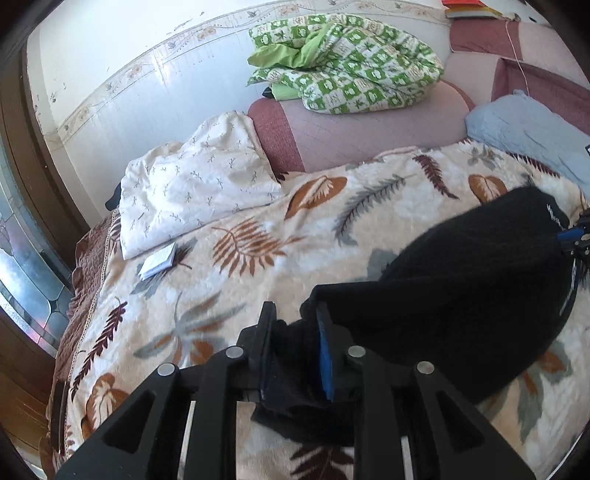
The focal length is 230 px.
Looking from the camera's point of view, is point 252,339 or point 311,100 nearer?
point 252,339

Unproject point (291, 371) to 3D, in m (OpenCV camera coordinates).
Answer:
(-0.001, 0.062, 0.103)

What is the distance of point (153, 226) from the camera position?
15.82 inches

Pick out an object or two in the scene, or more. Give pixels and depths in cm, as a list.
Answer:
- white pillow (199,177): 41.7 cm
- green checked quilt (354,70): 40.6 cm
- leaf-print blanket (229,281): 30.7 cm
- black pants (461,295): 12.9 cm

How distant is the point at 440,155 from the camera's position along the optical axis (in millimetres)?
464

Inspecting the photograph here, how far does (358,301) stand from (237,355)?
0.262ft

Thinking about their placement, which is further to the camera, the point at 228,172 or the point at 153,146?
the point at 153,146

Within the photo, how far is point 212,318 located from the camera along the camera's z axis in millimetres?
258

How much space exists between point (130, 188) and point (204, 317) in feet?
1.413

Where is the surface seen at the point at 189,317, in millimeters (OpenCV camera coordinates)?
(-136, 89, 263)

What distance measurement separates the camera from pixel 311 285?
269 millimetres

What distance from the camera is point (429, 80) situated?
0.348 meters

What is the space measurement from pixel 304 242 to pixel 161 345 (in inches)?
9.74

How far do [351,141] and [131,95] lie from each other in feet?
2.644

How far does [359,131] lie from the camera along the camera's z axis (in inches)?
19.92

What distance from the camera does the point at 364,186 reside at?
16.50 inches

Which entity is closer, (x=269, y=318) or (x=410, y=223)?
(x=269, y=318)

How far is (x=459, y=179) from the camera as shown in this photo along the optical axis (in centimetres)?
36.5
